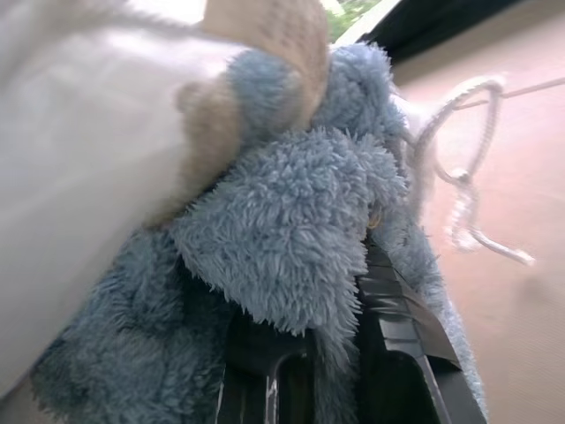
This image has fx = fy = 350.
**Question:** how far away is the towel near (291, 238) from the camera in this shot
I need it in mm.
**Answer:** ~58 millimetres.

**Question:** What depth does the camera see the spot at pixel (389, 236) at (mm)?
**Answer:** ~81 millimetres.

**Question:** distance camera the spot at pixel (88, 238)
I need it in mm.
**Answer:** ~80 millimetres.

